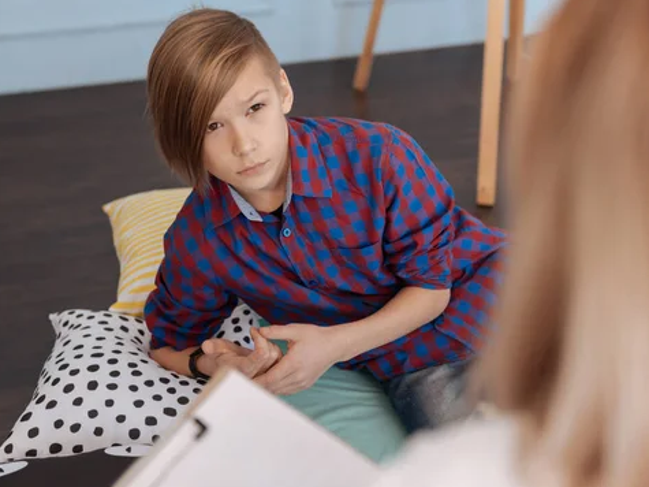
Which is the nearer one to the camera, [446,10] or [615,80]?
[615,80]

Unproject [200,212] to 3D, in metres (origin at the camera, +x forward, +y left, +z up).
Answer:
(1.46, 0.17, 0.04)

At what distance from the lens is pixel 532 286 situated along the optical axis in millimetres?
573

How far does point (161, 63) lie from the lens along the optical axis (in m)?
1.33

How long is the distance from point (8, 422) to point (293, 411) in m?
1.05

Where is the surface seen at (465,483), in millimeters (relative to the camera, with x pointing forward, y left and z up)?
(603, -81, -137)

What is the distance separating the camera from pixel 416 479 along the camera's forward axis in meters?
0.61

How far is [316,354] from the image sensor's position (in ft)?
4.51

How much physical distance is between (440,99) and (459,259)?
1610mm

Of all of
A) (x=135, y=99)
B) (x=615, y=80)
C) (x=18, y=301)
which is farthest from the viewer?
(x=135, y=99)

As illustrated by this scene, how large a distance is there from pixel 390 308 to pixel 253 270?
7.8 inches

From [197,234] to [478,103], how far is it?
1.74m

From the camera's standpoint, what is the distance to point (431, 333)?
150cm

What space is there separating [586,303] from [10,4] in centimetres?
278

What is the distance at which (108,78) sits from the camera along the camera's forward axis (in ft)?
10.4

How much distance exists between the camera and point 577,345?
545 mm

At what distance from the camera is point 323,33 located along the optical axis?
131 inches

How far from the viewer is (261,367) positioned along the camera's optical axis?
53.8 inches

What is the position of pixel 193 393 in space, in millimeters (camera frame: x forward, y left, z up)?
(1491, 185, -211)

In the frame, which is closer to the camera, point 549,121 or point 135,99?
point 549,121

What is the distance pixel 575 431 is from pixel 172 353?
1.05 metres

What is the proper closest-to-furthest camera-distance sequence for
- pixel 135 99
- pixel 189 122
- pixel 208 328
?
pixel 189 122 < pixel 208 328 < pixel 135 99
